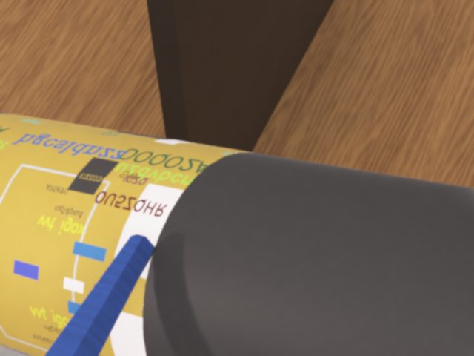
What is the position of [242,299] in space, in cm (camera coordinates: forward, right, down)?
(28.1, 0.2, 3.4)

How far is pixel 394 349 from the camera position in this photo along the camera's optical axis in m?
0.26

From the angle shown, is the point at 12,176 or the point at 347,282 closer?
the point at 347,282

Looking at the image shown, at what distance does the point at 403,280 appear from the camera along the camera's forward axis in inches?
10.18

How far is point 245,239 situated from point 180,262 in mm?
22

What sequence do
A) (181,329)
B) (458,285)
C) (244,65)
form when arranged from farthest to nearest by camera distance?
(244,65) > (181,329) > (458,285)

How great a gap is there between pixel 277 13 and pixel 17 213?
4.586 feet

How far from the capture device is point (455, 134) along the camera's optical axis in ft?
6.10

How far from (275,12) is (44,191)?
4.538 ft

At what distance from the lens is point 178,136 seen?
4.883 ft

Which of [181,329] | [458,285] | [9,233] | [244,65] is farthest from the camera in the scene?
[244,65]

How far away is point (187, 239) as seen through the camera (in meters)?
0.30

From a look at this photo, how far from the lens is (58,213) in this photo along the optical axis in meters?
0.33

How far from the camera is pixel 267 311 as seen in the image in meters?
0.28

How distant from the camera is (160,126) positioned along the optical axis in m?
1.89

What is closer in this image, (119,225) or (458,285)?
(458,285)

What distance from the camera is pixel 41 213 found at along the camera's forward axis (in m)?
0.33

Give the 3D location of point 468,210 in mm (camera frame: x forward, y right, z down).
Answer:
(275, 63, 9)

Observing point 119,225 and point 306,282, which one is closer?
point 306,282

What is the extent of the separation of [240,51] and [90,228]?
1277 mm

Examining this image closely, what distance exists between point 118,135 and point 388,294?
0.439ft

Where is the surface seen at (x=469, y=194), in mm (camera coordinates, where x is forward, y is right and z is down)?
(283, 65, 5)

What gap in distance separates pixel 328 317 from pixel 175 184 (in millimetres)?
73
